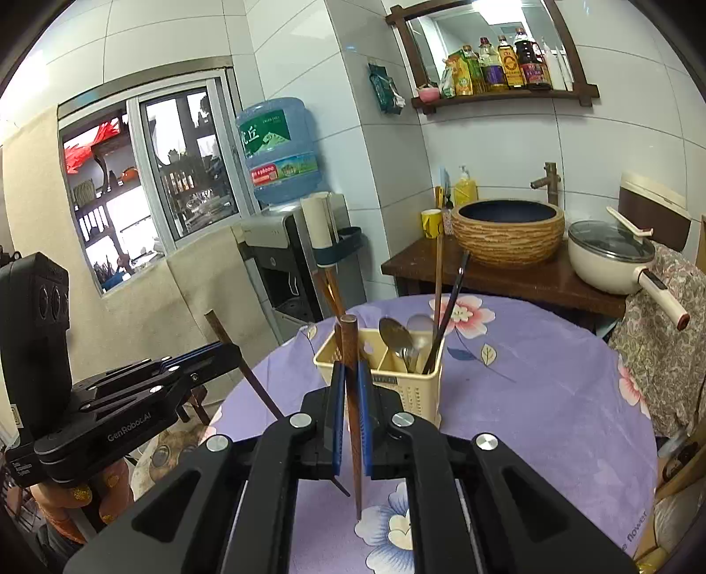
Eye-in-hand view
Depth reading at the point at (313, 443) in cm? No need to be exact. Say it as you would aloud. Seven centimetres
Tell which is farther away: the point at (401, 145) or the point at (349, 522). The point at (401, 145)
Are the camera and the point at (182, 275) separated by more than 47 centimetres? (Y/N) Y
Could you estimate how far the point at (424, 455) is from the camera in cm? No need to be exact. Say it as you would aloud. Six centimetres
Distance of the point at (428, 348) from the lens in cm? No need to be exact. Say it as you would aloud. Thirty-one centimetres
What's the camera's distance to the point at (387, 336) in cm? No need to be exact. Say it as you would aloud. Thirty-two centimetres
